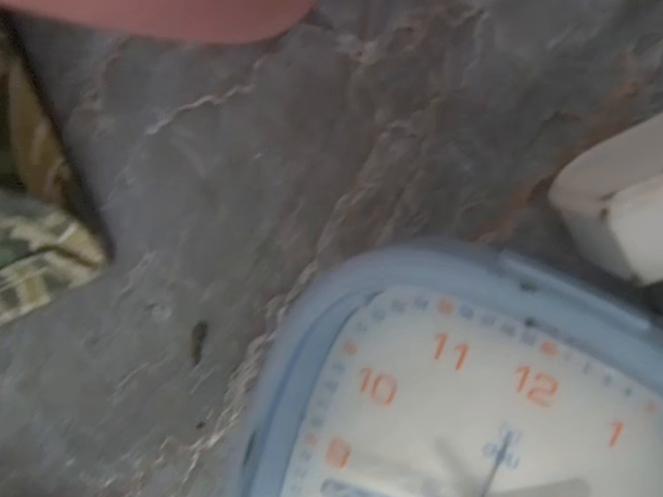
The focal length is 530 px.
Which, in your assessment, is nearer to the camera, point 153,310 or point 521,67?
point 521,67

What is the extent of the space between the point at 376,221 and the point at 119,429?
0.093 metres

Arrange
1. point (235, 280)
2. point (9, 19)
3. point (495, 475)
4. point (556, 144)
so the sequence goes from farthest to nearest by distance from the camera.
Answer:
point (9, 19)
point (235, 280)
point (556, 144)
point (495, 475)

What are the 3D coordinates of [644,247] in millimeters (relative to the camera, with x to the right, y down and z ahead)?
(48, -1, 74)

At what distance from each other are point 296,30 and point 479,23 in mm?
42

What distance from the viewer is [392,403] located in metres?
0.092

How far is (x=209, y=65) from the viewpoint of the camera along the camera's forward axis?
0.144m

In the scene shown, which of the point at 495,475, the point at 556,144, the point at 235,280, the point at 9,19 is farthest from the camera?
the point at 9,19

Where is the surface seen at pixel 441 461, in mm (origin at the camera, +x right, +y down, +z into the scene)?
(19, 35, 88)

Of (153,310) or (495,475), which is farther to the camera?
(153,310)

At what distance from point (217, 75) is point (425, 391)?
90mm

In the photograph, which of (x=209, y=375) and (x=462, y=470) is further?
(x=209, y=375)

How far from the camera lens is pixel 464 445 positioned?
0.283 ft

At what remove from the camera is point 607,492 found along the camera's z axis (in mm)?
76

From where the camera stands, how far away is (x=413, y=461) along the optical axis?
91mm

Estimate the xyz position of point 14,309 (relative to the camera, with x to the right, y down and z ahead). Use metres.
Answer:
(-0.082, 0.017, 0.170)

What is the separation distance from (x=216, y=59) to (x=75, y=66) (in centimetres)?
3.9

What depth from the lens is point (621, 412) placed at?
75mm

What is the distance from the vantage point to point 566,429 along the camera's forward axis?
79 mm

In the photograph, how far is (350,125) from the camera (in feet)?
0.425

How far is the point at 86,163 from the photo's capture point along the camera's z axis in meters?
0.161

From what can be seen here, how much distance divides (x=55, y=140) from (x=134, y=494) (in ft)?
0.295

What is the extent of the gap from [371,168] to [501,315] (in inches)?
2.20
